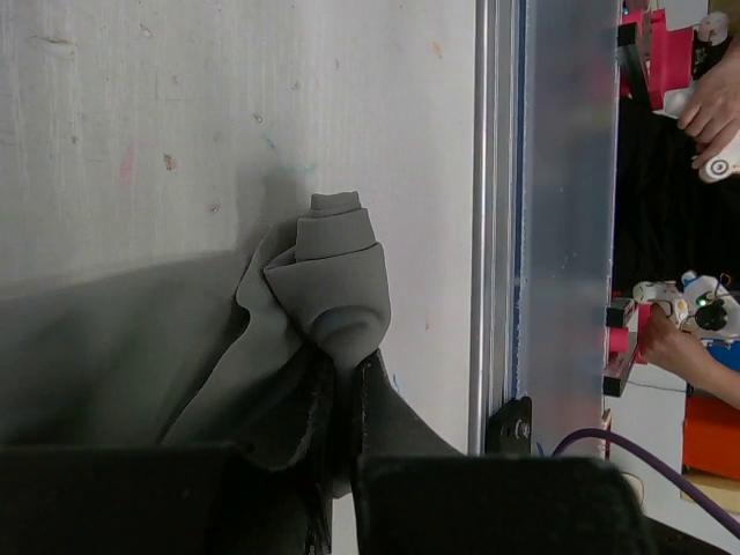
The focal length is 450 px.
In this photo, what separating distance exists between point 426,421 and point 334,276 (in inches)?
1.88

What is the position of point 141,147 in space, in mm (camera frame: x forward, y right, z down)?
(99, -53, -30)

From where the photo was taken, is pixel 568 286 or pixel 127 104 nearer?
pixel 127 104

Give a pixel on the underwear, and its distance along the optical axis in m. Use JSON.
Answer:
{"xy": [341, 278], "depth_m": 0.120}

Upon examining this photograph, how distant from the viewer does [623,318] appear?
0.719 meters

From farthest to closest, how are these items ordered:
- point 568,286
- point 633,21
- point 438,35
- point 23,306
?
point 633,21 → point 568,286 → point 438,35 → point 23,306

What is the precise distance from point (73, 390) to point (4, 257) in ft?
0.095

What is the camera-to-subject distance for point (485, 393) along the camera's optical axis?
282 mm

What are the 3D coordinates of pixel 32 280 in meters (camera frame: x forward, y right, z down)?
(0.084, -0.065, 0.000)

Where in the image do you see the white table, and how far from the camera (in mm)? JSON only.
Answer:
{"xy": [174, 116], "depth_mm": 105}

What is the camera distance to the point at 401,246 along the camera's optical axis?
0.639 ft

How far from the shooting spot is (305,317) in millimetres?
123

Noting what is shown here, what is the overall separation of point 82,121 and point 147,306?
1.60 inches

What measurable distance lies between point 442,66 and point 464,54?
0.031 m

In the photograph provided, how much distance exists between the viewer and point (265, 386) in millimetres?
119

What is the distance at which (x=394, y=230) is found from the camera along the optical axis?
0.622ft

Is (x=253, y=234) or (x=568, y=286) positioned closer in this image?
(x=253, y=234)

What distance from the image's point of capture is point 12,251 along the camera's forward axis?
8.1cm

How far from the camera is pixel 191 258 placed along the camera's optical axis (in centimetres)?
11.1
